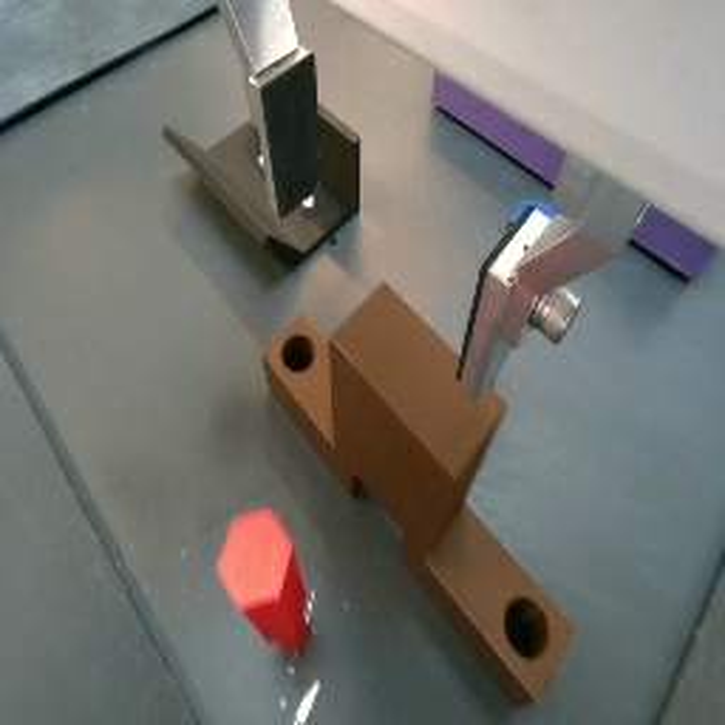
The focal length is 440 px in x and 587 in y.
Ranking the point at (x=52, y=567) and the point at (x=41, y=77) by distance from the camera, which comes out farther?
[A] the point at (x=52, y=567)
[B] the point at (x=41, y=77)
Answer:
B
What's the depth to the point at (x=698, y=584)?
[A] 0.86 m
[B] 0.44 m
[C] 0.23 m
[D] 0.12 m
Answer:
C
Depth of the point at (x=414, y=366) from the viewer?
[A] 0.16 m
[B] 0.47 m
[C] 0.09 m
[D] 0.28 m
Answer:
A
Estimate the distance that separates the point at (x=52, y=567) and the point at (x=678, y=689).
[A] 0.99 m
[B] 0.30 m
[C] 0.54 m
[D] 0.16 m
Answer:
B
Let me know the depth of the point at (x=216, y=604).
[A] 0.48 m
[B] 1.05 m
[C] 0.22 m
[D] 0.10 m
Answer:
C
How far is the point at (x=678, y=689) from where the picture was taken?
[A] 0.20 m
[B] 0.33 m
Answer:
A
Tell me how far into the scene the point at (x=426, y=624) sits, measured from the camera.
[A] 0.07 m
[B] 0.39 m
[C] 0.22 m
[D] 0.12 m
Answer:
C
